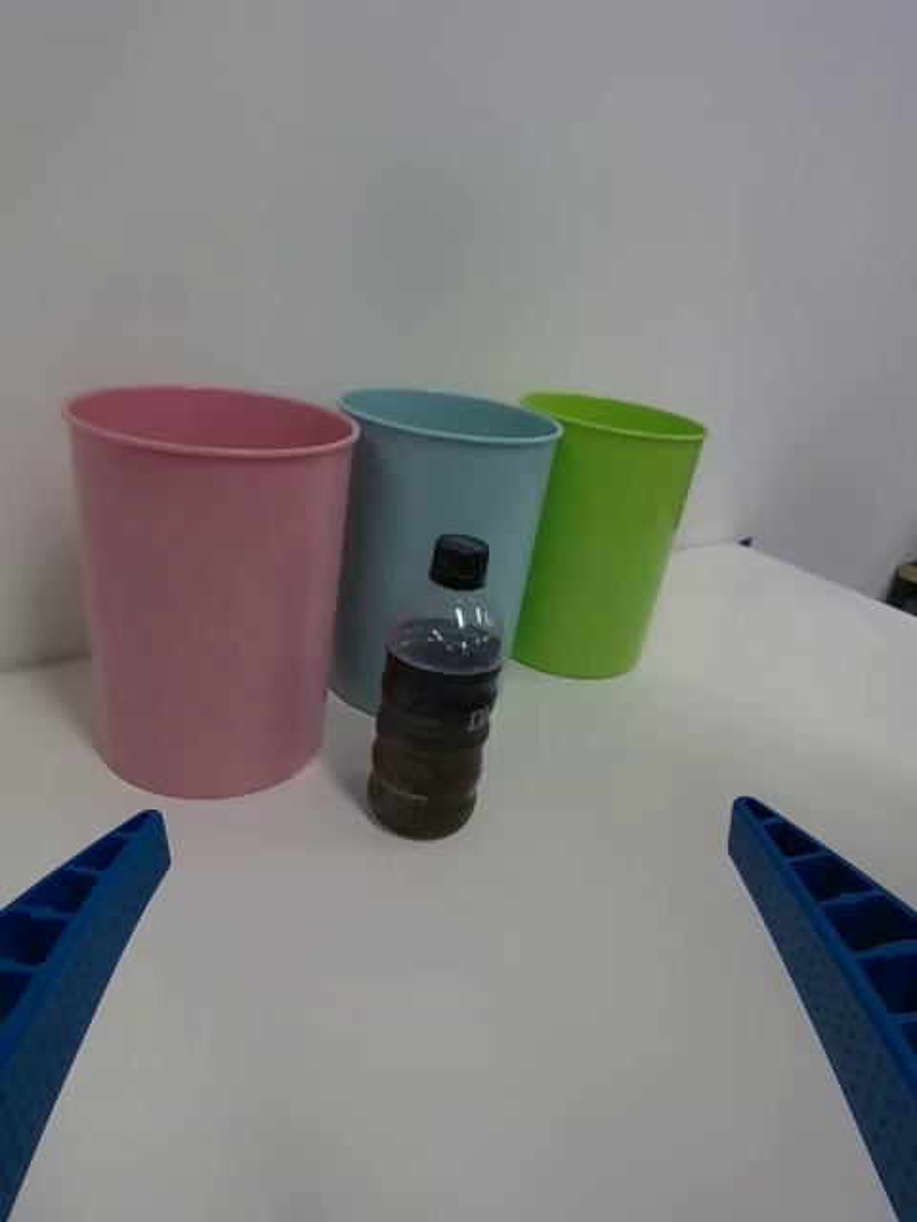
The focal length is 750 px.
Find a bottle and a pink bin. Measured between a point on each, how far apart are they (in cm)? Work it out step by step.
Bottle: at (440, 676), depth ≈ 40.5 cm
Pink bin: at (211, 562), depth ≈ 39.8 cm
Gap in the image plane ≈ 13.6 cm
Depth gap = 40.5 - 39.8 = 0.7 cm
Total distance = √(gap in the image plane² + depth gap²) = √(13.6² + 0.7²) = 13.6 cm
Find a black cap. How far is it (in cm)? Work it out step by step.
Location: (453, 562)
Edge pixels: (432, 562), (488, 562)
Size in pixels = 488 - 432 = 56 px
True size ≈ 3.0 cm
Depth = focal length · true size / size in pixels = 750 · 3.0 / 56 = 40.2 cm
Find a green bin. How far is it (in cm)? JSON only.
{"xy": [616, 499], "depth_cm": 60.0}
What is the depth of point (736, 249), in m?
0.798
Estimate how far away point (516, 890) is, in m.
0.425
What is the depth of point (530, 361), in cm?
70.3
